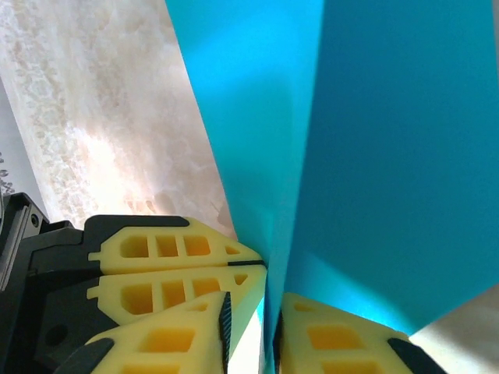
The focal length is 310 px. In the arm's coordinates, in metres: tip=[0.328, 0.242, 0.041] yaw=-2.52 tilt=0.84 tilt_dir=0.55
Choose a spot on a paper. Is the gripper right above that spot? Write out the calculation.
Paper: pixel (390, 156)
Going straight down, the gripper lands at: (303, 271)
Offset right in the picture ~ 0.020 m
Offset up in the picture ~ 0.046 m
Picture right, in the arm's axes = (cos(yaw), sin(yaw)) = (cos(-2.52), sin(-2.52)) = (-0.813, -0.582)
Picture up, in the arm's axes = (-sin(yaw), cos(yaw)) = (0.582, -0.813)
Move = offset right * picture right + offset up * picture up = 0.020 * (-0.813, -0.582) + 0.046 * (0.582, -0.813) = (0.011, -0.049) m
Target = tip + move = (0.328, 0.242) + (0.011, -0.049) = (0.339, 0.193) m
Length of the move = sqrt(0.011**2 + (-0.049)**2) = 0.050 m
Lined up (within 0.02 m)? 0.050 >= 0.02, so no
